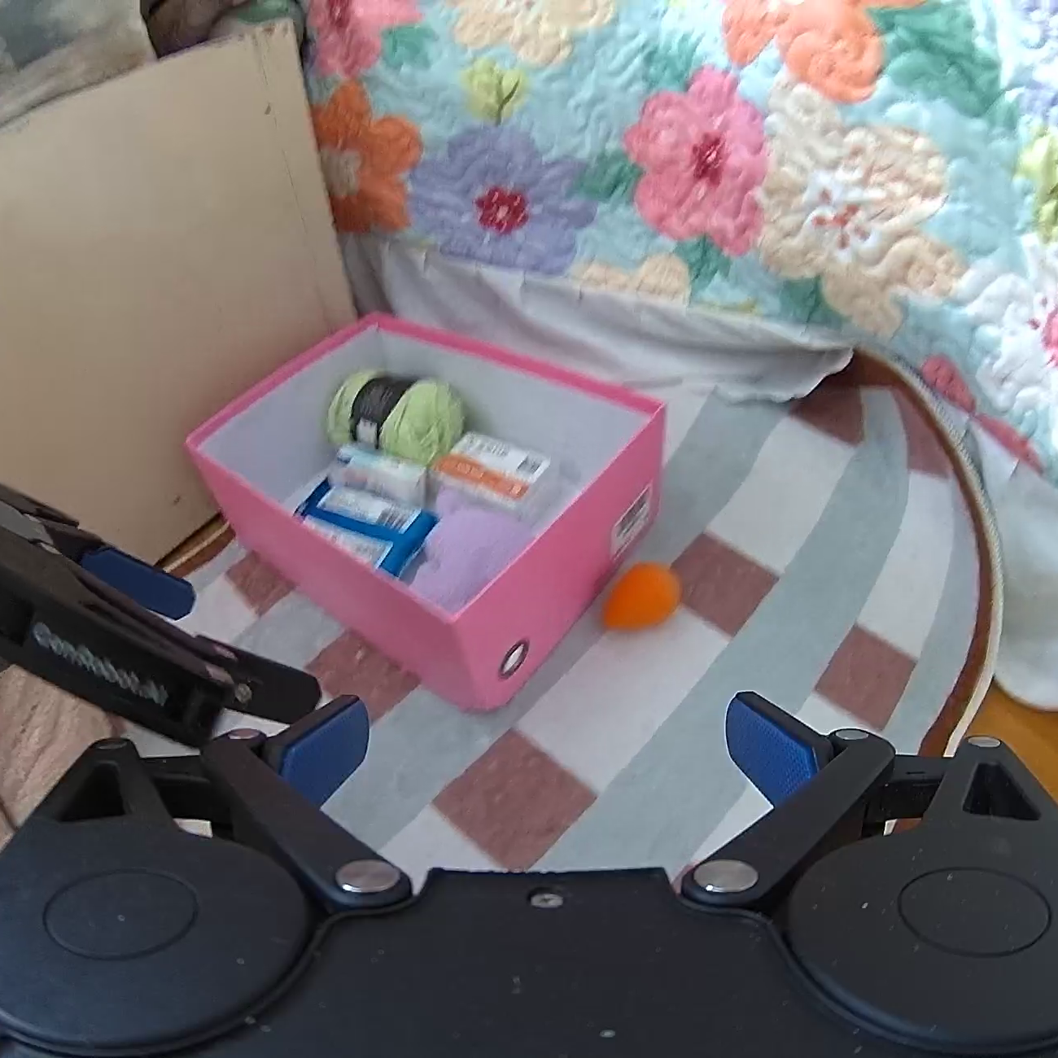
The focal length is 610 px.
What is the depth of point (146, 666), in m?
0.124
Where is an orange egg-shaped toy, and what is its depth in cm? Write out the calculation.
Position in the image: (647, 592)
Edges: (608, 596), (680, 596)
Size in pixels = 680 − 608 = 72 px
Real size ≈ 4.6 cm
Depth = focal length × real size ÷ size in pixels = 610 × 4.6 ÷ 72 = 39.0 cm
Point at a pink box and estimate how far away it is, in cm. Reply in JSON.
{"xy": [254, 453], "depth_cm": 44.5}
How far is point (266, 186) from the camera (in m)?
0.372
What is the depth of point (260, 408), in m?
0.431
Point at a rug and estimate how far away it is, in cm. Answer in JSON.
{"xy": [824, 534], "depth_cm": 42.9}
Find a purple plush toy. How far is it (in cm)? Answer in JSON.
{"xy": [470, 545], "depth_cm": 39.3}
